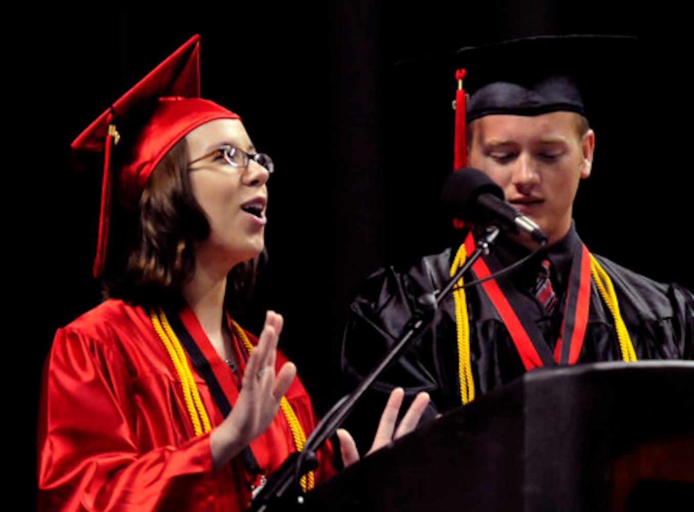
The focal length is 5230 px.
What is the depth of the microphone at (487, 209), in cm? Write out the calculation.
Opposite edges: (442, 199), (544, 233)
Actual span parallel to the image plane ~ 14.3 cm
Span in pixels = sqrt((544 - 442)**2 + (233 - 199)**2) = 108 px
Distance from the camera = focal length * actual span / span in pixels = 5230 * 14.3 / 108 = 692.5 cm
